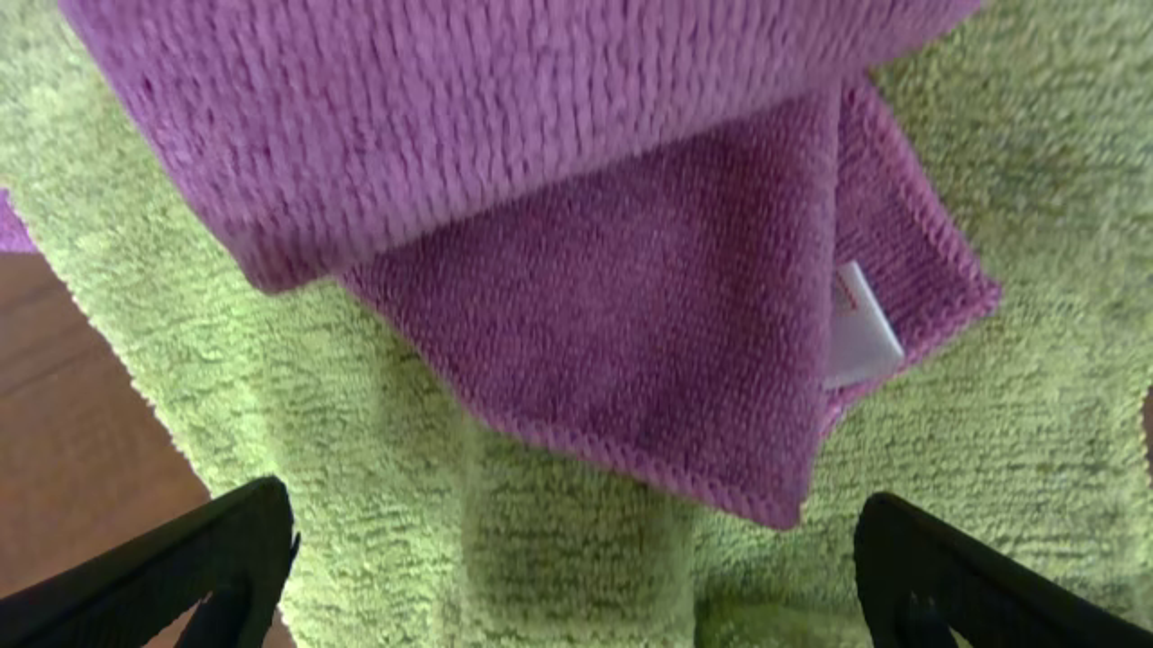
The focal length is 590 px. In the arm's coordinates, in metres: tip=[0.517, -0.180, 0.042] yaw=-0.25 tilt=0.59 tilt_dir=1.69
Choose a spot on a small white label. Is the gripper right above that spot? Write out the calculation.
Small white label: at (867, 353)
Spot straight below the gripper: (572, 533)
Error right in the image ~ 0.048 m
Error up in the image ~ 0.030 m
Image right, in the arm's axes = (cos(yaw), sin(yaw)) = (cos(-0.25), sin(-0.25)) = (0.969, -0.247)
Image up, in the arm's axes = (-sin(yaw), cos(yaw)) = (0.247, 0.969)
Move = error right * image right + error up * image up = 0.048 * (0.969, -0.247) + 0.030 * (0.247, 0.969) = (0.054, 0.017) m
Target = tip + move = (0.517, -0.180) + (0.054, 0.017) = (0.571, -0.163) m
Length of the move = sqrt(0.054**2 + 0.017**2) = 0.057 m
Lined up (within 0.02 m)? 0.057 >= 0.02, so no
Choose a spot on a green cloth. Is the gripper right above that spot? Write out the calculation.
Green cloth: at (481, 546)
Spot straight below the gripper: (572, 533)
Error right in the image ~ -0.016 m
Error up in the image ~ -0.003 m
Image right, in the arm's axes = (cos(yaw), sin(yaw)) = (cos(-0.25), sin(-0.25)) = (0.969, -0.247)
Image up, in the arm's axes = (-sin(yaw), cos(yaw)) = (0.247, 0.969)
Move = error right * image right + error up * image up = -0.016 * (0.969, -0.247) + (-0.003) * (0.247, 0.969) = (-0.016, 0.001) m
Target = tip + move = (0.517, -0.180) + (-0.016, 0.001) = (0.501, -0.179) m
Length of the move = sqrt((-0.016)**2 + 0.001**2) = 0.016 m
Lined up (within 0.02 m)? 0.016 < 0.02, so yes
